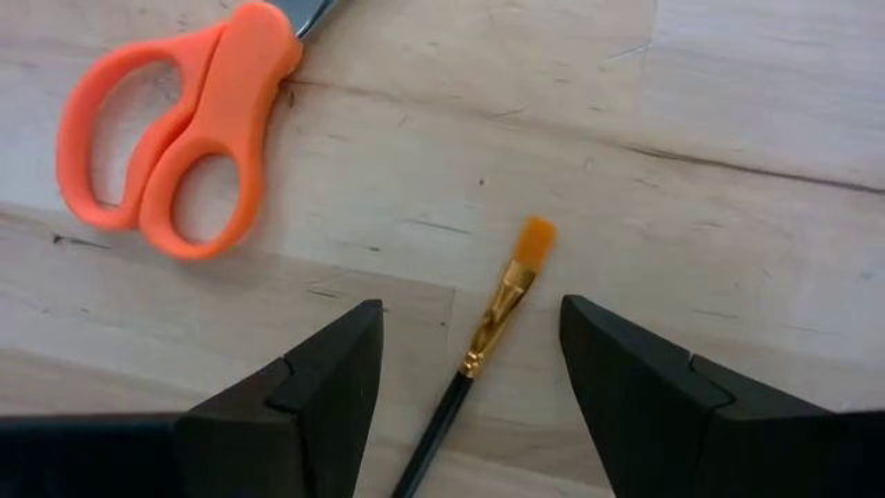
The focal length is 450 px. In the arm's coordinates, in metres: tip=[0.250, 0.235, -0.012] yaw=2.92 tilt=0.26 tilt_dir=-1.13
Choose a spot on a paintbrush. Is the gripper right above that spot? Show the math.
Paintbrush: at (539, 233)
Spot straight below the gripper: (485, 312)
Offset right in the picture ≈ 0.014 m
Offset up in the picture ≈ 0.021 m
Picture right, in the arm's axes = (cos(yaw), sin(yaw)) = (cos(2.92), sin(2.92)) = (-0.976, 0.220)
Picture up, in the arm's axes = (-sin(yaw), cos(yaw)) = (-0.220, -0.976)
Move = offset right · picture right + offset up · picture up = 0.014 · (-0.976, 0.220) + 0.021 · (-0.220, -0.976) = (-0.018, -0.017) m
Target = tip + move = (0.250, 0.235) + (-0.018, -0.017) = (0.232, 0.218) m
Length of the move = √((-0.018)² + (-0.017)²) = 0.025 m
Lined up (within 0.02 m)? 0.025 ≥ 0.02, so no
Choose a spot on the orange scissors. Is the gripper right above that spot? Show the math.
Orange scissors: at (235, 60)
Spot straight below the gripper: (485, 312)
Offset right in the picture ≈ -0.060 m
Offset up in the picture ≈ 0.061 m
Picture right, in the arm's axes = (cos(yaw), sin(yaw)) = (cos(2.92), sin(2.92)) = (-0.976, 0.220)
Picture up, in the arm's axes = (-sin(yaw), cos(yaw)) = (-0.220, -0.976)
Move = offset right · picture right + offset up · picture up = -0.060 · (-0.976, 0.220) + 0.061 · (-0.220, -0.976) = (0.045, -0.073) m
Target = tip + move = (0.250, 0.235) + (0.045, -0.073) = (0.295, 0.162) m
Length of the move = √(0.045² + (-0.073)²) = 0.086 m
Lined up (within 0.02 m)? 0.086 ≥ 0.02, so no
